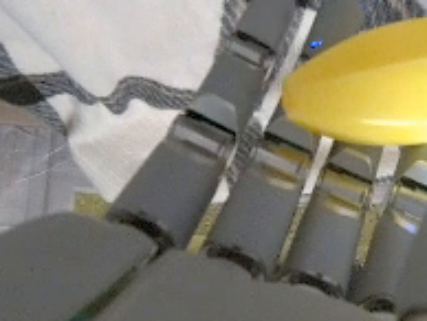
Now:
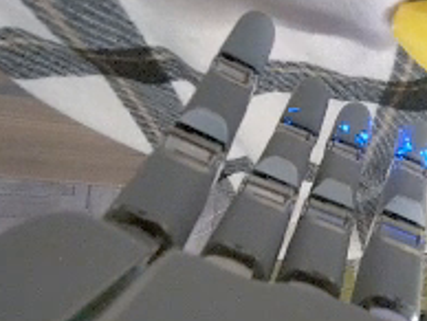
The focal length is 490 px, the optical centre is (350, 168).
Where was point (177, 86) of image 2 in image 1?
out of view
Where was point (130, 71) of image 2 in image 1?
out of view
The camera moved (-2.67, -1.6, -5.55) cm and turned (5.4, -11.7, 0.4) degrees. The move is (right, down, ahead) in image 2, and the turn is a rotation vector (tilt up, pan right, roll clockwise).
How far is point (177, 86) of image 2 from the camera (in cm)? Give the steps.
Same point in image 1: out of view, so can't triangulate
Depth by eye ≈ 28.5 cm
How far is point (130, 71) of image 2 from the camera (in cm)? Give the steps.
Same point in image 1: out of view, so can't triangulate
Depth by eye ≈ 26.7 cm
